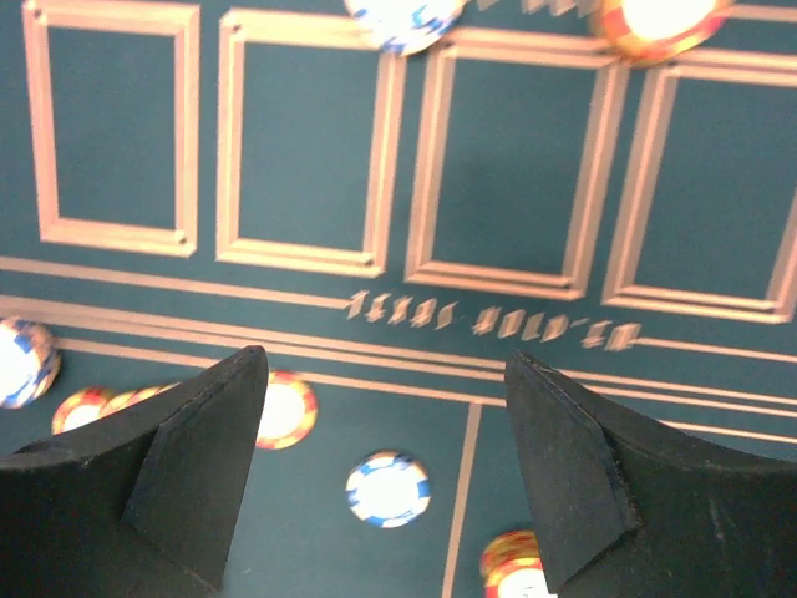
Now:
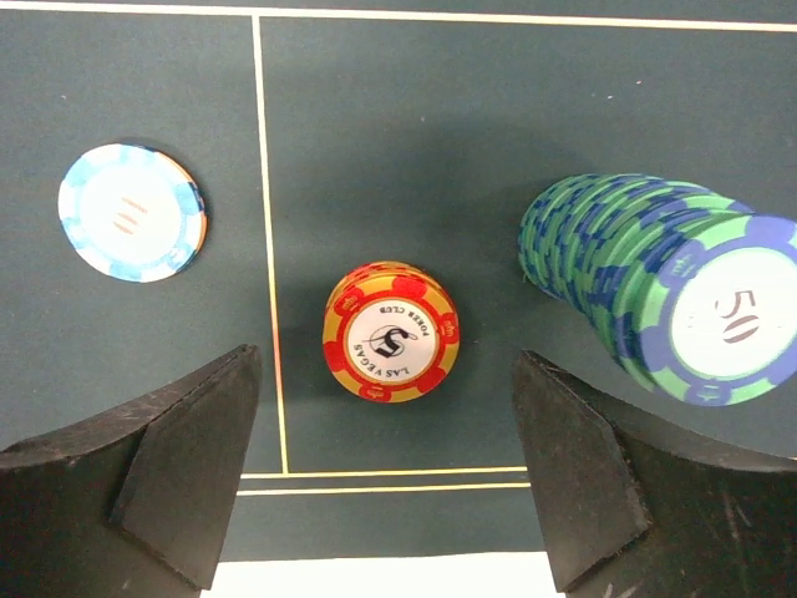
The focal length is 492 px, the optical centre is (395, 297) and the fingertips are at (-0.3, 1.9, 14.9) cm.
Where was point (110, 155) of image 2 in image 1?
[386, 463]
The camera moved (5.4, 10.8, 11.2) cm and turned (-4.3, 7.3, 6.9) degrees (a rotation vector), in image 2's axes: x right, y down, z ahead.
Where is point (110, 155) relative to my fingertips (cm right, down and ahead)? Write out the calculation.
In image 1: (386, 463)
Lens distortion: small
Without the rotation = (386, 463) rotated by (4.3, -7.3, -6.9) degrees = (341, 428)
Shift in y = 428 - 155 = 273 px
Pixels from centre = 428 - 297 = 131 px
Depth = (focal length · move down - pixels from centre · move ahead) / shift = (492 · 10.8 - 131 · 11.2) / 273 = (5313.6 - 1467.2) / 273 = 3846.4 / 273 = 14.1 cm
Right of the camera = (x - centre x) · depth / focal length = (110 - 395) · 14.1 / 492 = -8.2 cm
Down from the camera = (y - centre y) · depth / focal length = (155 - 297) · 14.1 / 492 = -4.1 cm
From the fingertips = (right, down, depth) - fingertips = (-8.2, -4.1, 14.1) - (-0.3, 1.9, 14.9) = (-7.9, -6.0, -0.8) cm
If I closed now, would that point be between the fingertips? no
